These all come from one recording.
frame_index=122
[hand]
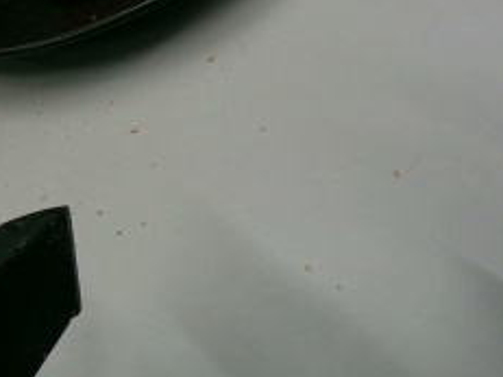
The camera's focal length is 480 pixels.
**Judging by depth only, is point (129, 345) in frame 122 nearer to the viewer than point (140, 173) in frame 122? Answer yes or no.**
yes

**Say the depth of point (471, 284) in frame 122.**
10.9 centimeters

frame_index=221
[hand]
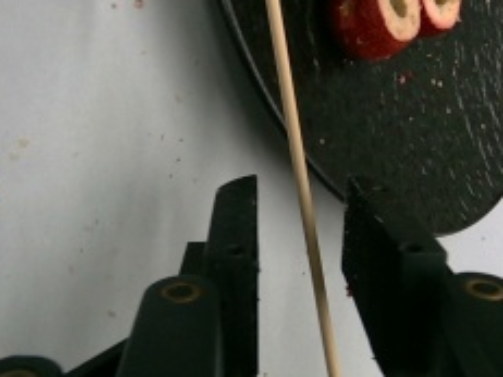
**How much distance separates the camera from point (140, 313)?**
6.4 centimeters

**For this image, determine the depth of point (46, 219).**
10.7 centimeters

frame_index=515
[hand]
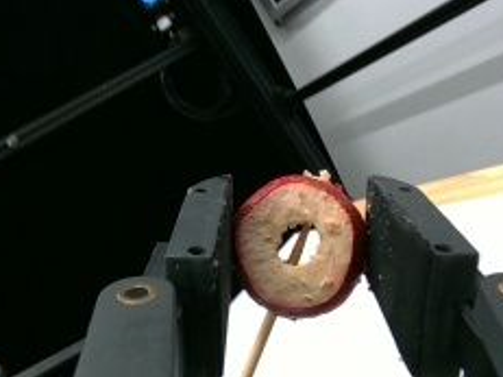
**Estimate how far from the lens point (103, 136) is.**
132.0 centimeters

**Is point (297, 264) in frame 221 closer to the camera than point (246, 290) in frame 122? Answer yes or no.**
no

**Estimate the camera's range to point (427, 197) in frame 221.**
17.1 centimeters

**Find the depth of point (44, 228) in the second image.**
10.7 centimeters

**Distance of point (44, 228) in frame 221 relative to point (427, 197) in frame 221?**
12.8 centimeters

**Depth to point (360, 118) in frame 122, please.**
14.4 centimeters

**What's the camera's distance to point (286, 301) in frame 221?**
15.3 centimeters

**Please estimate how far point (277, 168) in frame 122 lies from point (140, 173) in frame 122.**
4.4 centimeters

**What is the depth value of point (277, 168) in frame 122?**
14.0 centimeters

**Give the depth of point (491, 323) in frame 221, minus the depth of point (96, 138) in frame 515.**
-124.7 centimeters

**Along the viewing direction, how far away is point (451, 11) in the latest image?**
103.3 centimeters

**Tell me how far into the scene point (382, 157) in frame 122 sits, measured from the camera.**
13.4 centimeters

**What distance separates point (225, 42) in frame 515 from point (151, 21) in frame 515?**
25.3 centimeters

